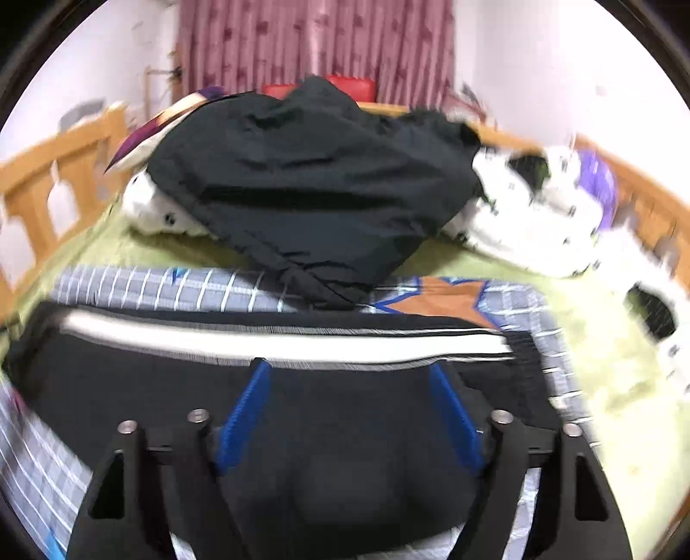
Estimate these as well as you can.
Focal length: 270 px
Question: How much extra depth does the surface at column 449, row 507 have over the surface at column 450, row 425? Use mm. No need to be exact. Just the number.
Answer: 63

Question: Find which of the surface at column 410, row 80 and the surface at column 230, row 194 lies farther from the camera.
Answer: surface at column 410, row 80

Question: The surface at column 431, row 282 farther than the surface at column 352, row 406 by? Use mm. No need to be exact. Just the number.
Answer: 162

Question: Could you estimate how far the surface at column 196, row 284 is from the camera? Use mm. No need to be exact. Just the number.
Answer: 353

Question: Measure the straight-line distance from the surface at column 410, row 80 to the surface at column 352, row 406. Use mm. No need to be exact. Just the number.
Answer: 2304

Question: Distance between the surface at column 450, row 425 and the surface at column 230, row 194 please
Use mm. No need to be exact. Just the number.
Answer: 359

